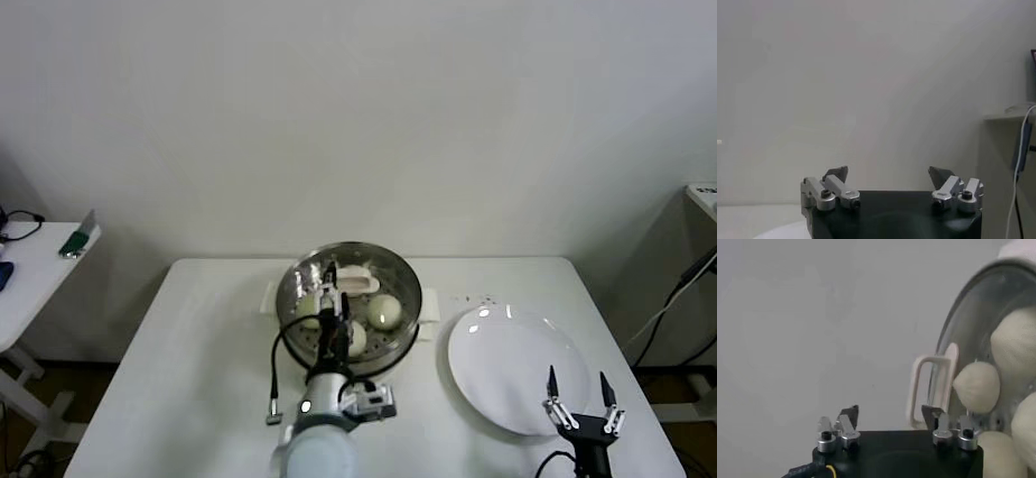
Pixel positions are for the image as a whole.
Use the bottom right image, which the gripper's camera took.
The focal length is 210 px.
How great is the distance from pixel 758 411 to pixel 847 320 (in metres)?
0.33

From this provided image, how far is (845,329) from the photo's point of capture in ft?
1.76

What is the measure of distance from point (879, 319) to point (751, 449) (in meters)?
0.49

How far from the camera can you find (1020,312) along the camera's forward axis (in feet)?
0.73

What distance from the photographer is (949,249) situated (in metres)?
0.52

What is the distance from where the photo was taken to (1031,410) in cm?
18.6

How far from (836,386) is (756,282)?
1.060 ft

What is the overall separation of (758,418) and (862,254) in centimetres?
49.4

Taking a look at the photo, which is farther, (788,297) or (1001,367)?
(788,297)

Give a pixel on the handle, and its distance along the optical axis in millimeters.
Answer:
(933, 387), 373 millimeters

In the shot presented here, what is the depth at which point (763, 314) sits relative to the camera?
0.53 meters

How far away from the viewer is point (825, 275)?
20.65 inches

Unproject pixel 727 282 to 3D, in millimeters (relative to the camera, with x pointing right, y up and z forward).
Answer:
(-366, 187, 524)

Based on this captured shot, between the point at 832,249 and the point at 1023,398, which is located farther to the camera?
the point at 832,249

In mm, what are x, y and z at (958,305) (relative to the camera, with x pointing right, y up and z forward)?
(120, 79, 311)

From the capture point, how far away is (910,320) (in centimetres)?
53.6

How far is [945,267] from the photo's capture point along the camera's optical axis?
52.5 centimetres
